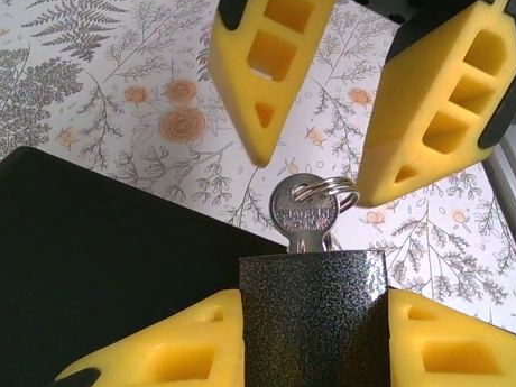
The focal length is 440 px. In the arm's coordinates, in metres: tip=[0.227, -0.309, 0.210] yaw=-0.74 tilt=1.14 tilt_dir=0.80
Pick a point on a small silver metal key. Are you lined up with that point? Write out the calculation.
Small silver metal key: pixel (305, 221)
Where the gripper would land, going straight down: (316, 315)
Gap right in the picture ≈ -0.003 m
Gap up in the picture ≈ 0.019 m
Picture right, in the arm's axes = (cos(yaw), sin(yaw)) = (cos(-0.74), sin(-0.74)) = (0.738, -0.674)
Picture up, in the arm's axes = (-sin(yaw), cos(yaw)) = (0.674, 0.738)
Move = gap right * picture right + gap up * picture up = -0.003 * (0.738, -0.674) + 0.019 * (0.674, 0.738) = (0.011, 0.016) m
New position = tip + move = (0.227, -0.309) + (0.011, 0.016) = (0.238, -0.293) m
Distance to move = sqrt(0.011^2 + 0.016^2) = 0.019 m
Lined up (within 0.02 m)? 0.019 < 0.02, so yes
